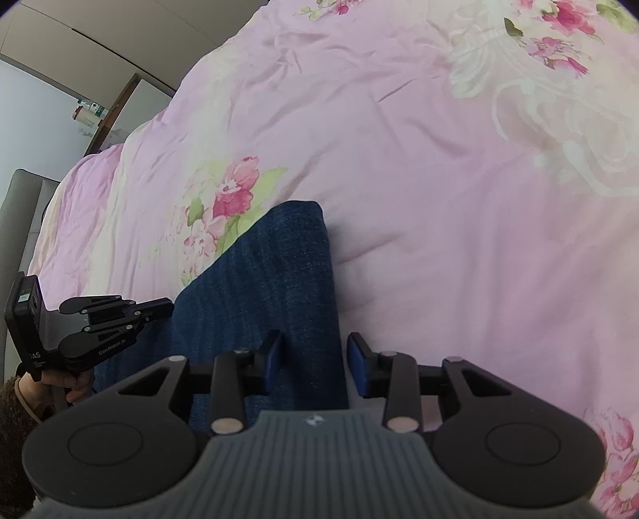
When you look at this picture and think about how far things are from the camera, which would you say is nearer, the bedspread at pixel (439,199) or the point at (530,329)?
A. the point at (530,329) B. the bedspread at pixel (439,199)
A.
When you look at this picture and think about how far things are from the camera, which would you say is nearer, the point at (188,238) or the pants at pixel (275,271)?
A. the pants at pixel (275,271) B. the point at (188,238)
A.
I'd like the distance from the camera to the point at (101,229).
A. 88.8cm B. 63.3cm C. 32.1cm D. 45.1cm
B.
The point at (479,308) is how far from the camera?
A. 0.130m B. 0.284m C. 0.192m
A.
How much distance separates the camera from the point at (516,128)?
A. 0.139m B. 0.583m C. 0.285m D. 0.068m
A.
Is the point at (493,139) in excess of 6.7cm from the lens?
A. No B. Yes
B.
